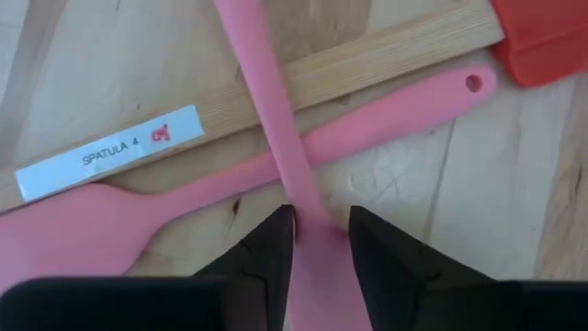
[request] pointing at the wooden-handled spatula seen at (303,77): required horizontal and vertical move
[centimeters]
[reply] 0.7 centimeters to the left, 4.7 centimeters up
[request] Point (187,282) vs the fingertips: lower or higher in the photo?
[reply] lower
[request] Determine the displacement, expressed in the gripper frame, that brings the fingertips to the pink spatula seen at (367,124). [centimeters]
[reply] 1.8 centimeters to the right, 3.1 centimeters up, 1.8 centimeters forward
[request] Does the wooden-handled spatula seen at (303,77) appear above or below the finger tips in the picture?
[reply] above
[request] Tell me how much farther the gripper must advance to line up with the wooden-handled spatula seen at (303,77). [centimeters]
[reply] 2.4 centimeters
